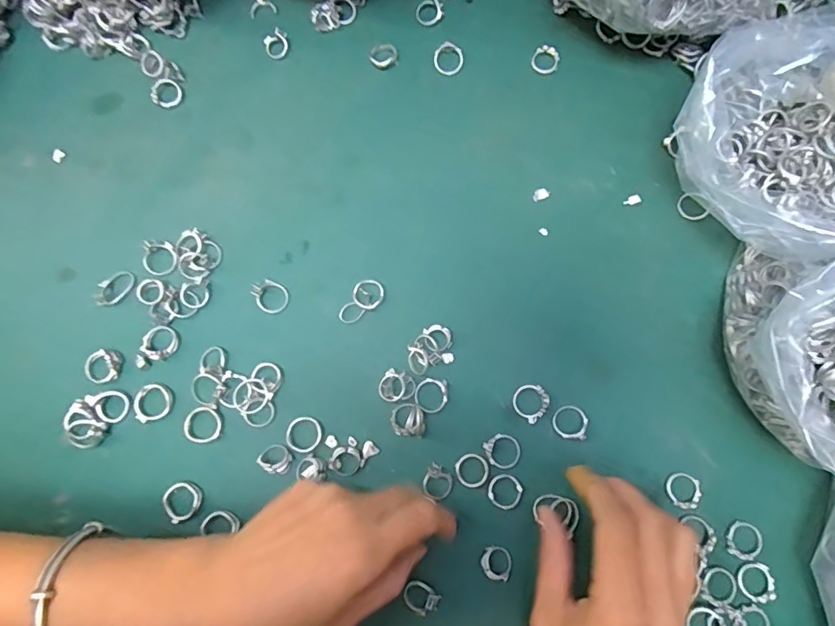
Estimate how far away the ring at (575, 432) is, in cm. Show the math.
Edges: (551, 422), (589, 422)
Actual size: about 2.4 cm
Size in the image = 589 - 551 = 38 px
Focal length: about 510 px
Distance from the camera = focal length * actual size / size in the image = 510 * 2.4 / 38 = 32.2 cm
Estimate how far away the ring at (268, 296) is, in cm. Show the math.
Edges: (251, 293), (290, 293)
Actual size: about 2.6 cm
Size in the image = 290 - 251 = 39 px
Distance from the camera = focal length * actual size / size in the image = 510 * 2.6 / 39 = 34.0 cm
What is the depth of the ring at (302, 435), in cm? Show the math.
Edges: (285, 435), (323, 435)
Actual size: about 2.4 cm
Size in the image = 323 - 285 = 38 px
Distance from the camera = focal length * actual size / size in the image = 510 * 2.4 / 38 = 32.2 cm
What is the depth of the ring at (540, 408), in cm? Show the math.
Edges: (530, 384), (530, 424)
Actual size: about 2.5 cm
Size in the image = 424 - 384 = 40 px
Distance from the camera = focal length * actual size / size in the image = 510 * 2.5 / 40 = 31.9 cm
